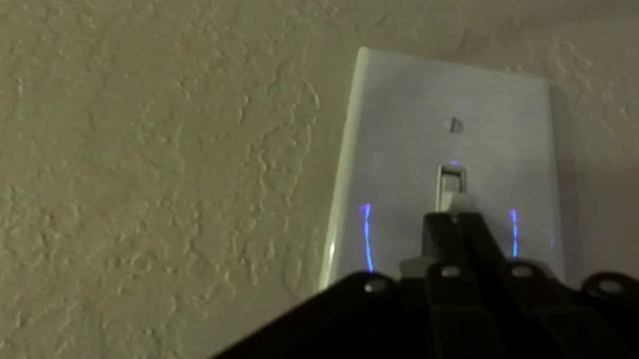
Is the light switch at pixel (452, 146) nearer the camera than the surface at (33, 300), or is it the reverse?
the surface at (33, 300)
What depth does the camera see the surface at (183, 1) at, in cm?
23.1 cm
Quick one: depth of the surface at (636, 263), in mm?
178 mm
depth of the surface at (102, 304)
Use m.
0.164 m
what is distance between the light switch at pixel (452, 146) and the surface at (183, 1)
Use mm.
127 mm
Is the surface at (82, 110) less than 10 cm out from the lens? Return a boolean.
false
